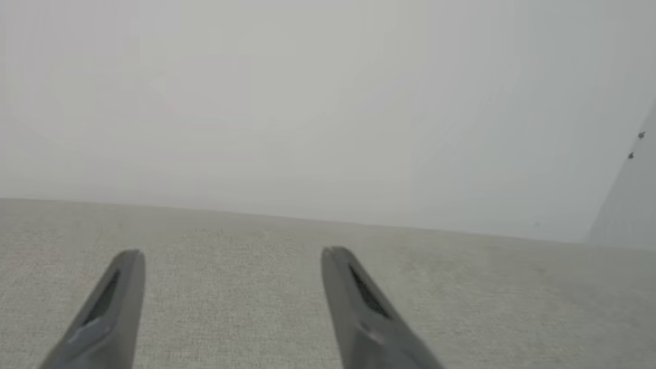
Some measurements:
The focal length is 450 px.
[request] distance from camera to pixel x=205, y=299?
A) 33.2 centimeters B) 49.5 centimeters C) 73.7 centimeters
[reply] A
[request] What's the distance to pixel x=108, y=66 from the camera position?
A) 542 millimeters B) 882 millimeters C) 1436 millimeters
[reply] A
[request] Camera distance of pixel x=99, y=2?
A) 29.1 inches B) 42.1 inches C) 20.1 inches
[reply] C
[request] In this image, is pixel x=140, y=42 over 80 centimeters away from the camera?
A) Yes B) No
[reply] B
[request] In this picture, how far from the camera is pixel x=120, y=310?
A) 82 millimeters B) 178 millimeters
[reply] A
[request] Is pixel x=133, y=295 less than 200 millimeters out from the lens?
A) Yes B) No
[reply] A
